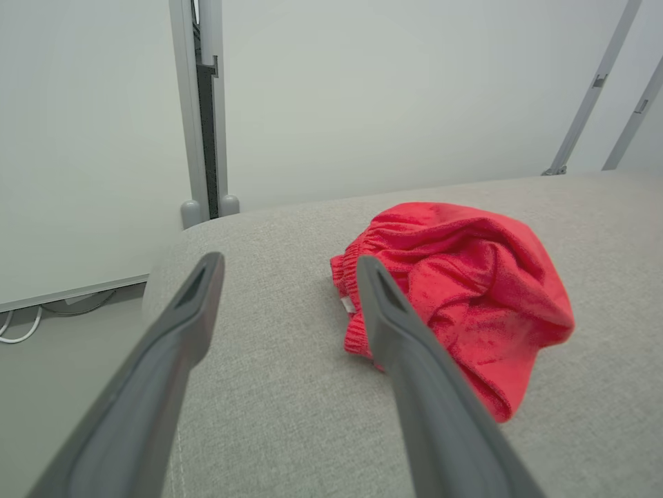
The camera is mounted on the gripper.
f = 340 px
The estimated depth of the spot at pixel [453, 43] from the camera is 0.711 metres.
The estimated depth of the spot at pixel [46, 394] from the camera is 0.523 metres.
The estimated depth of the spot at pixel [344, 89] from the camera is 0.662 metres.
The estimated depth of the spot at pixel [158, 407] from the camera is 0.061 metres.
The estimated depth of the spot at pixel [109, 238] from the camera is 0.603 metres.
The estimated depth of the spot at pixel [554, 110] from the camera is 0.982 metres.
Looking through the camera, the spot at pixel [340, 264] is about 0.271 metres away.
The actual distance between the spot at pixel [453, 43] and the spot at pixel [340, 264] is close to 0.665 metres.
